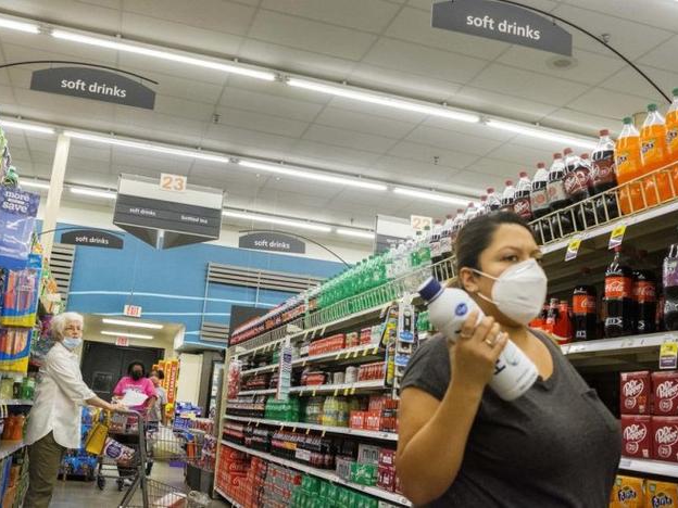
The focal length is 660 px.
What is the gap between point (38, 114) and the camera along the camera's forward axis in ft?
35.8

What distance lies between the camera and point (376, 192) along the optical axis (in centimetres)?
1332

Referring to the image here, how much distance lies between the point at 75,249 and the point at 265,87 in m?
8.05

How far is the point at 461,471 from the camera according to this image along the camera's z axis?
1322 millimetres

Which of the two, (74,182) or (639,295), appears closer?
(639,295)

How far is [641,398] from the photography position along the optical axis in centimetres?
234

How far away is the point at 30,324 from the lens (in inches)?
166

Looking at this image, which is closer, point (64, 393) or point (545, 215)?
point (545, 215)

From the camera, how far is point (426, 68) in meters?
8.53

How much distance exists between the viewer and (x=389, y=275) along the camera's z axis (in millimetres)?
4497

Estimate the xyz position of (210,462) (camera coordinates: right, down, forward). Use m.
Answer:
(-1.90, 3.09, 9.71)

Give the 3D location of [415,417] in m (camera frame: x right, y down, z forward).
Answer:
(0.15, 0.32, 1.30)

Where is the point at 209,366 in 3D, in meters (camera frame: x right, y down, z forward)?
(-3.26, 2.82, 16.51)

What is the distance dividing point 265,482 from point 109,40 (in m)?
5.68

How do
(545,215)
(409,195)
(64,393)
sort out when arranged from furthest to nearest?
(409,195), (64,393), (545,215)

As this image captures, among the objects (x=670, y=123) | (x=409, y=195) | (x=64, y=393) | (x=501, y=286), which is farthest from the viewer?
(x=409, y=195)

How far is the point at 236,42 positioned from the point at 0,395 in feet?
17.7

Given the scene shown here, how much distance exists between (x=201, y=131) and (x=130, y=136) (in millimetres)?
1396

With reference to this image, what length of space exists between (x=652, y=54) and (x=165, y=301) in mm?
11522

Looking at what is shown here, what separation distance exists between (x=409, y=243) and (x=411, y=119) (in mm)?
5761

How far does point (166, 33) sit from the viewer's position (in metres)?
8.20

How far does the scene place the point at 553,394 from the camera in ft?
4.48

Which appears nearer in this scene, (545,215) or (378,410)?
(545,215)
